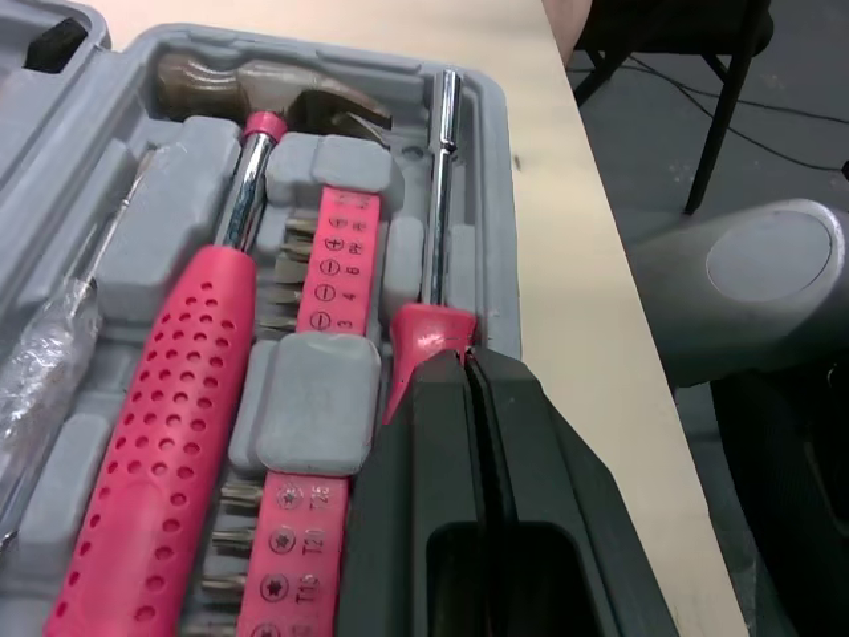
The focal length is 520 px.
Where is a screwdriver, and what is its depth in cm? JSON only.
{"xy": [139, 534], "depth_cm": 9.2}
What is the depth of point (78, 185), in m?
0.133
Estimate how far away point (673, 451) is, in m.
0.135
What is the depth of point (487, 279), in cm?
13.8
